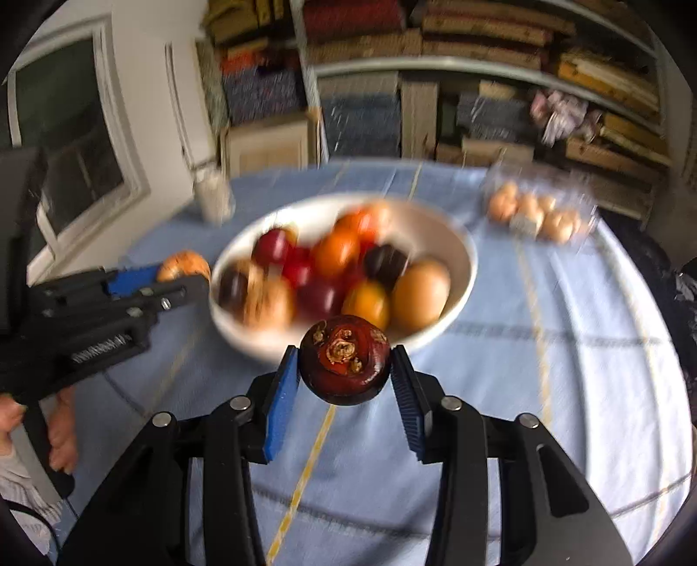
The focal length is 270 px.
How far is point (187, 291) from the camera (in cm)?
13.9
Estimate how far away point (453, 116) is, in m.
1.02
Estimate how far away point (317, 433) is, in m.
0.16
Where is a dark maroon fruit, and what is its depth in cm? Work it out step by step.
Pixel: (343, 365)
Endpoints: (299, 358), (389, 361)
Size in pixels = sqrt((389 - 299)^2 + (361 - 358)^2) = 90 px
True size ≈ 3.9 cm
Depth = focal length * true size / size in pixels = 270 * 3.9 / 90 = 11.7 cm
